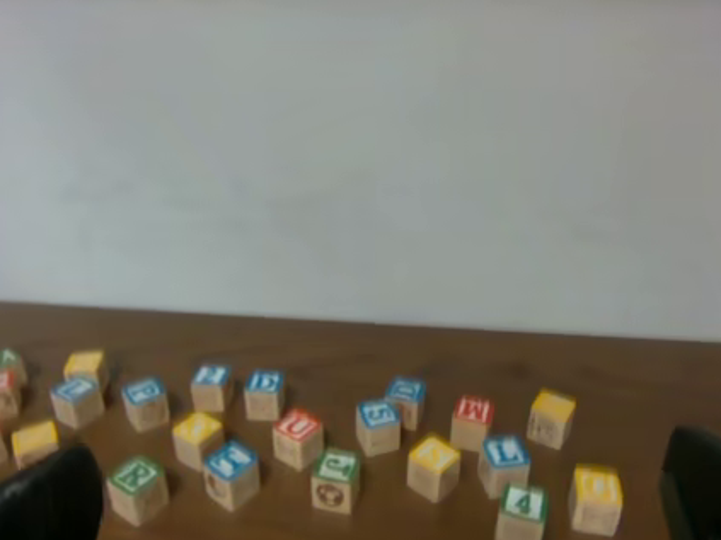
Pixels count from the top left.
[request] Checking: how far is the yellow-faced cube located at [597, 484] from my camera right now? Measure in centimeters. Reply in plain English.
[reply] Somewhere near 39.5 cm.
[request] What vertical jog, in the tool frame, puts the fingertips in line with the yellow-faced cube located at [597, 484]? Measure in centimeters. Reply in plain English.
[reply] Move 22.4 cm down.
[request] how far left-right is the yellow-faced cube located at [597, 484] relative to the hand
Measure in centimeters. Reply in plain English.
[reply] Maybe 16.2 cm to the right.
